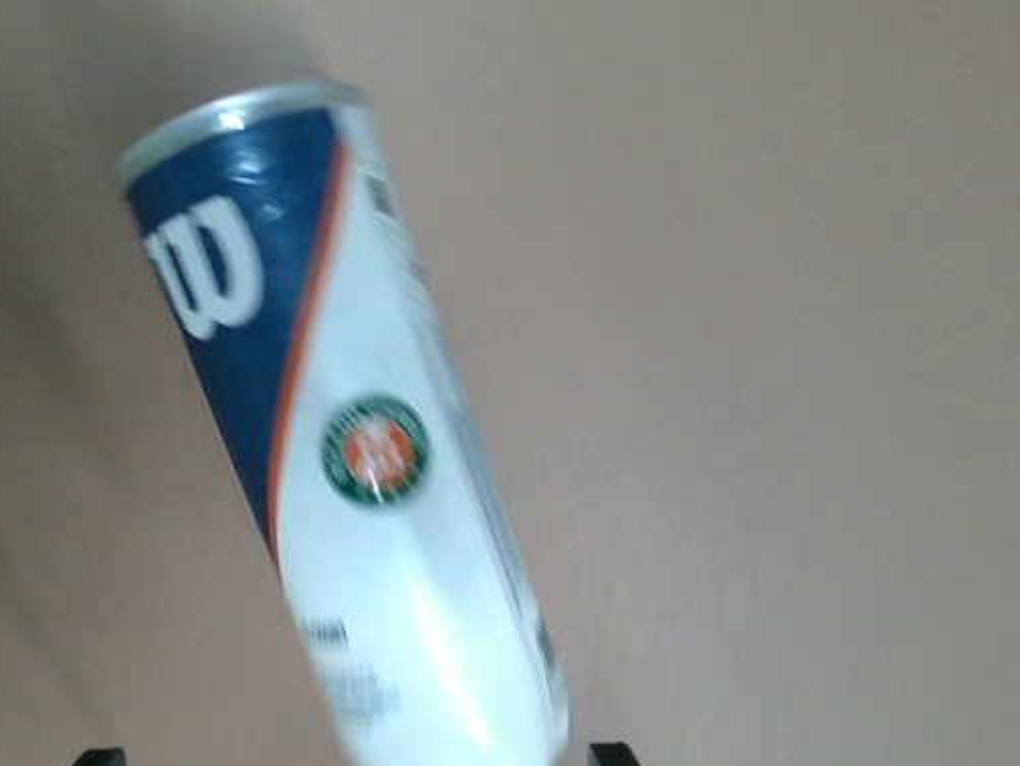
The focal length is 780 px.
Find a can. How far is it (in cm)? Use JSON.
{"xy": [259, 195], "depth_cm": 18.2}
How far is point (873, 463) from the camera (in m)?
0.275
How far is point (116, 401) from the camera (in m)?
0.270
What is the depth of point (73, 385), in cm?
26.9
